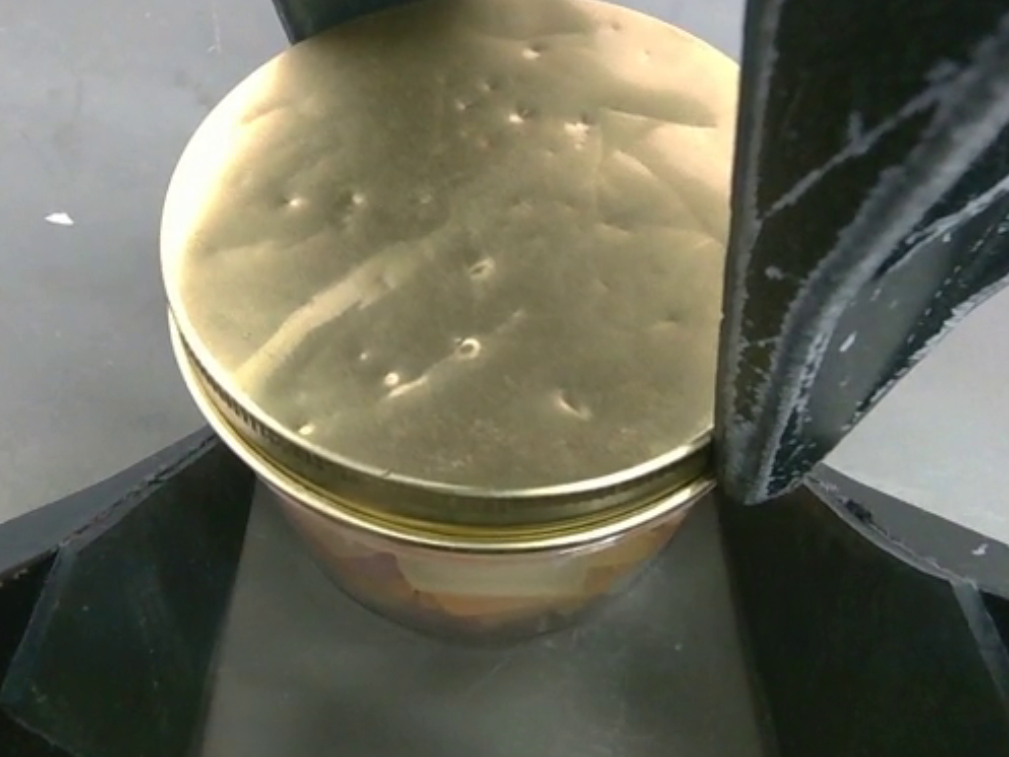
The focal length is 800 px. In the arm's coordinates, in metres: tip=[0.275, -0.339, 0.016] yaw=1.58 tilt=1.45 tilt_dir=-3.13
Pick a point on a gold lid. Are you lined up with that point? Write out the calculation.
Gold lid: pixel (447, 226)
Spot straight below the gripper: (478, 436)
Offset right in the picture ≈ -0.001 m
Offset up in the picture ≈ -0.005 m, after correcting for the viewing angle (in raw pixels, the point is above the landing spot)
Picture right, in the arm's axes = (cos(yaw), sin(yaw)) = (cos(1.58), sin(1.58)) = (-0.009, 1.000)
Picture up, in the arm's axes = (-sin(yaw), cos(yaw)) = (-1.000, -0.009)
Move = offset right × picture right + offset up × picture up = -0.001 × (-0.009, 1.000) + (-0.005) × (-1.000, -0.009) = (0.005, -0.001) m
Target = tip + move = (0.275, -0.339) + (0.005, -0.001) = (0.280, -0.340) m
Distance to move = √(0.005² + (-0.001)²) = 0.005 m
Lined up (within 0.02 m)? 0.005 < 0.02, so yes
